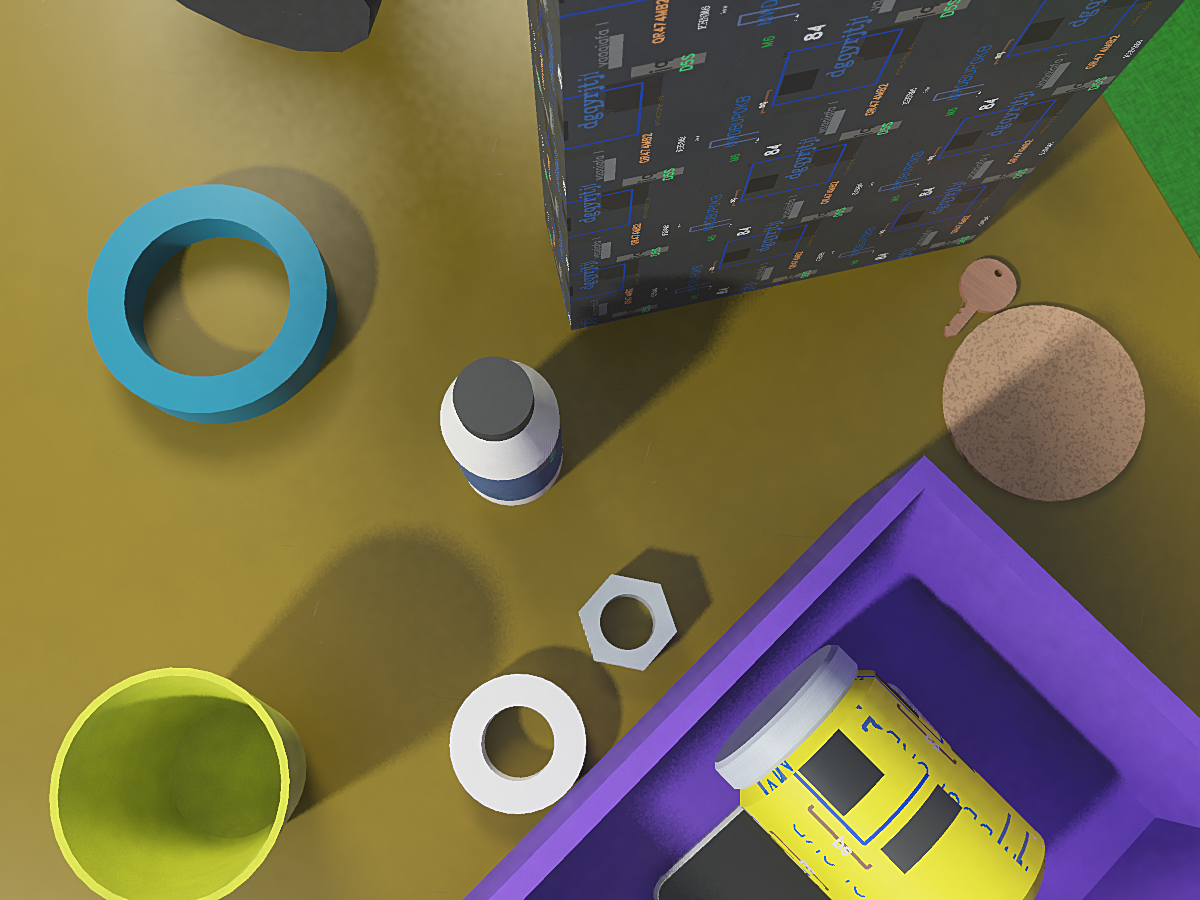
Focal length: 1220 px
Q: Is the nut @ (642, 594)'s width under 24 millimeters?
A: No
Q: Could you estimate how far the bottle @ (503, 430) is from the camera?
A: 452 millimeters
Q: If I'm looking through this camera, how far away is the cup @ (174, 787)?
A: 541 millimeters
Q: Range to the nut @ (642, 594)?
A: 543 millimeters
